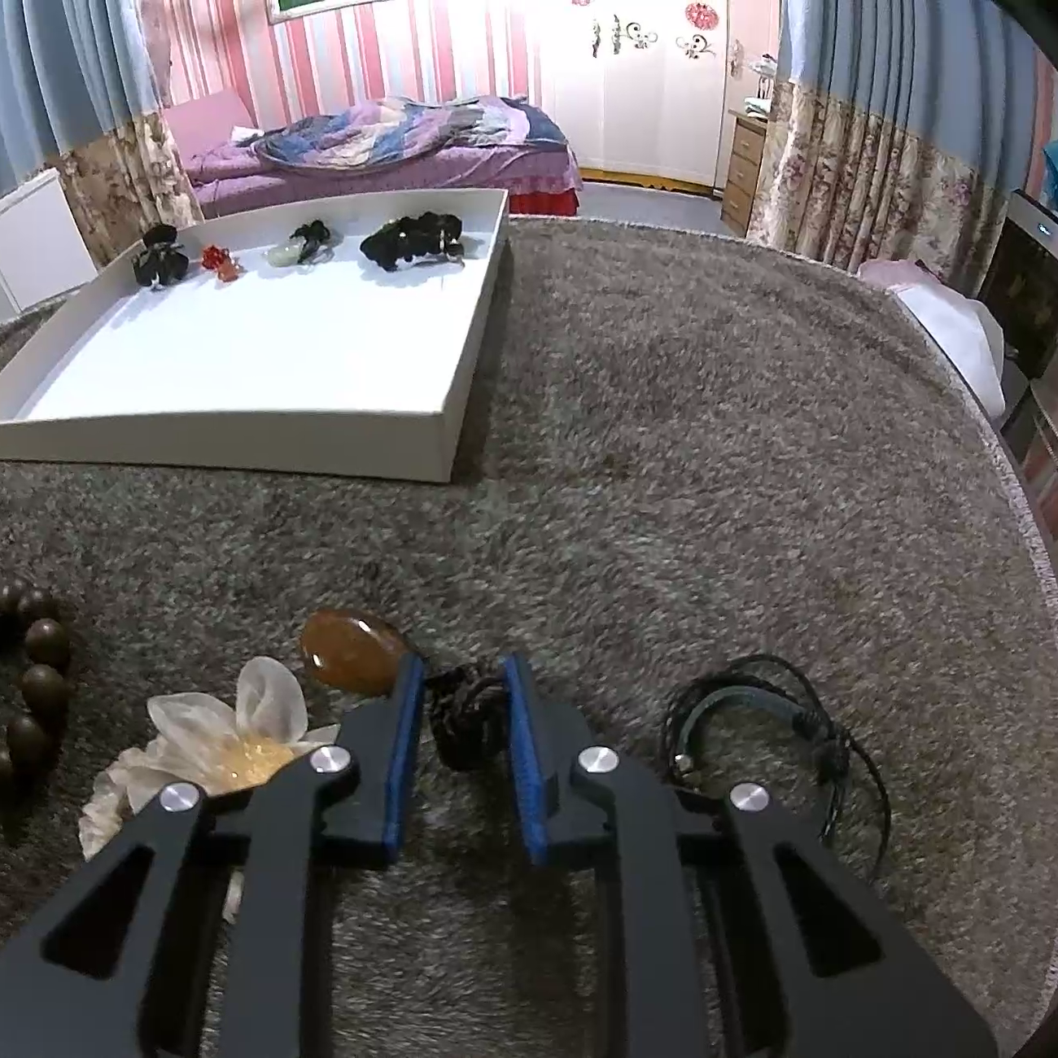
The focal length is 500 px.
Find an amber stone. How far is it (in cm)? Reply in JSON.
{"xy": [353, 652], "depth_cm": 13.1}
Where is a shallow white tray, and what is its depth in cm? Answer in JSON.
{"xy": [339, 365], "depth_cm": 22.4}
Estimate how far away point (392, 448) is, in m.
0.165
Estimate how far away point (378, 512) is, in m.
0.174
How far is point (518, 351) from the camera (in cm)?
22.2
